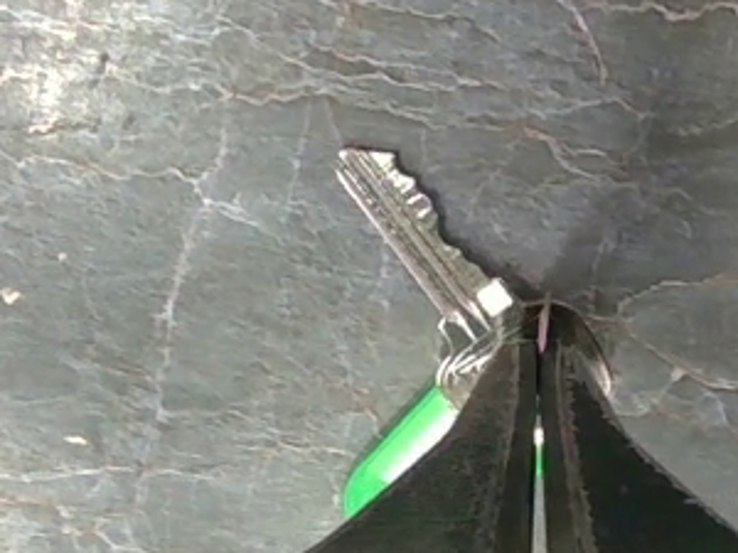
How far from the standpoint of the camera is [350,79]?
0.478 ft

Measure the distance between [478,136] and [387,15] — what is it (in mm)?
20

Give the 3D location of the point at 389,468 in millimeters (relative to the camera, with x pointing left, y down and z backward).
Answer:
(-4, 30, -169)

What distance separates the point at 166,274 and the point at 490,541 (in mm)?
92

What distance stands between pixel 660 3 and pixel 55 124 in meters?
0.08

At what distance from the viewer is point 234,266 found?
0.525 ft

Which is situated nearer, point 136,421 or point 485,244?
point 485,244

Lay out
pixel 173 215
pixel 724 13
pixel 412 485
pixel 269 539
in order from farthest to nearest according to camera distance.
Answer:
pixel 269 539 > pixel 173 215 > pixel 724 13 > pixel 412 485

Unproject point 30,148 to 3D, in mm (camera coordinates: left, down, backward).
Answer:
(46, -18, -156)

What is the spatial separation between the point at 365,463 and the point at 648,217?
0.06 m

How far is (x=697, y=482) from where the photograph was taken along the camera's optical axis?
16.7 cm

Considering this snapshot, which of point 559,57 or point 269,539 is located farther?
point 269,539

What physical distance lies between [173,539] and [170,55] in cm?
8.2

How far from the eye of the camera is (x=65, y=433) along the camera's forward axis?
0.18 meters

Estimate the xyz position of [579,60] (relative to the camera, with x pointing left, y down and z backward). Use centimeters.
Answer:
(-2.9, -2.9, -14.0)

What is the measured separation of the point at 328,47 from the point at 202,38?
0.054 ft

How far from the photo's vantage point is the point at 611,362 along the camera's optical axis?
0.16m

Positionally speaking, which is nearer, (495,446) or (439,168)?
(495,446)

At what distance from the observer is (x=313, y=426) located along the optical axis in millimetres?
171

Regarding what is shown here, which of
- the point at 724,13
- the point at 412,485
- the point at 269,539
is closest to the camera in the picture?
the point at 412,485

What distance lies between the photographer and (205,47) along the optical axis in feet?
0.48

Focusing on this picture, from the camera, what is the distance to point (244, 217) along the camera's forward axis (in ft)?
0.51

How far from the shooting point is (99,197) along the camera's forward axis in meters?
0.16
